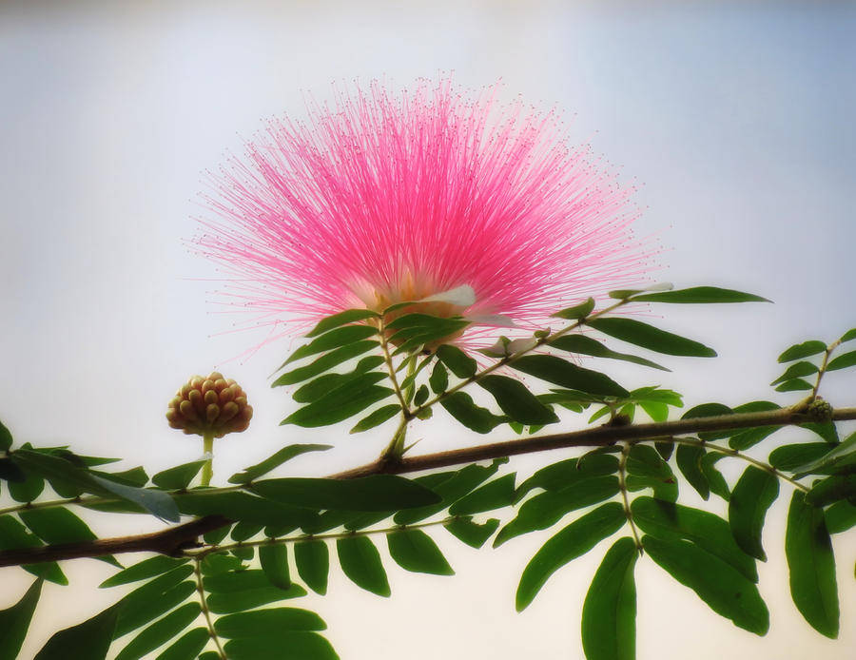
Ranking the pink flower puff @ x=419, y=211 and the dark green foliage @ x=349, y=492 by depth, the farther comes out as the pink flower puff.
